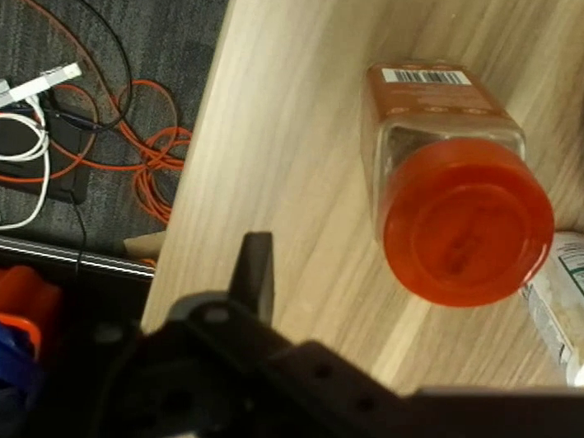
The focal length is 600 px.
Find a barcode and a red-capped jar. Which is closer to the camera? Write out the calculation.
Barcode: pixel (450, 77), depth ≈ 21.5 cm
Red-capped jar: pixel (461, 205), depth ≈ 14.9 cm
Compare the depths: 14.9 < 21.5
Answer: red-capped jar
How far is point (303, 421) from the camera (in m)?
0.085
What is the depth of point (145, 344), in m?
0.110
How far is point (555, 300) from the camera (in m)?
0.241
